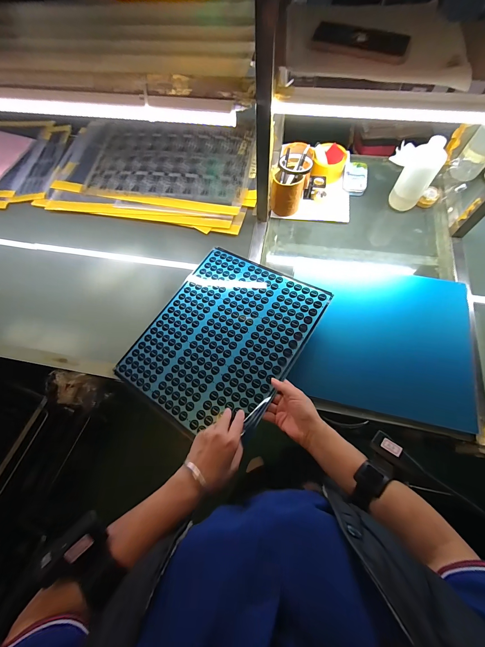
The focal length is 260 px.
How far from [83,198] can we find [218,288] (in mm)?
551

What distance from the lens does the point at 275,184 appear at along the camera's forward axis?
2.243ft

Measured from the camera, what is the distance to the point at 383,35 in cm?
46.7

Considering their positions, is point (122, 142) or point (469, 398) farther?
point (122, 142)

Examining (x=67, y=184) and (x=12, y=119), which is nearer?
(x=67, y=184)

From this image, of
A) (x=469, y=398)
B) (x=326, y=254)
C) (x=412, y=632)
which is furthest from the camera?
(x=326, y=254)

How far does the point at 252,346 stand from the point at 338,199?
0.523m

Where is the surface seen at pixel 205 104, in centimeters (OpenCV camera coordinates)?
(-13.2, -77.3, 93.4)

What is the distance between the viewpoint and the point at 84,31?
83.1 centimetres

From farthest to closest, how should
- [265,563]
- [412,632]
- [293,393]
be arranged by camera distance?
[293,393], [265,563], [412,632]

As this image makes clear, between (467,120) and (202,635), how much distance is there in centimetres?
112.7

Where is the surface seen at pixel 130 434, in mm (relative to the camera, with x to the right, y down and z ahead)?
(-537, 531, 1268)

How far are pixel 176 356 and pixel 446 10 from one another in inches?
74.69

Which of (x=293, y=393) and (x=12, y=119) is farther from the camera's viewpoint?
(x=12, y=119)

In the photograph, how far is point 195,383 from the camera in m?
0.552

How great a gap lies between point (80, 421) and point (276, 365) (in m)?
1.046

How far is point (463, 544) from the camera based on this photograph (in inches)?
11.59

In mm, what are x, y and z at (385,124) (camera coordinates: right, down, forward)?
(701, -978, 1296)

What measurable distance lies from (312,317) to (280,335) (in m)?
0.078

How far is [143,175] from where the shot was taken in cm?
83.8

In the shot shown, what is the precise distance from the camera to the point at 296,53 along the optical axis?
47.8 centimetres

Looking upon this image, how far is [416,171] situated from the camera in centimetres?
66.6

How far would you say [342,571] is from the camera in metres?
0.195
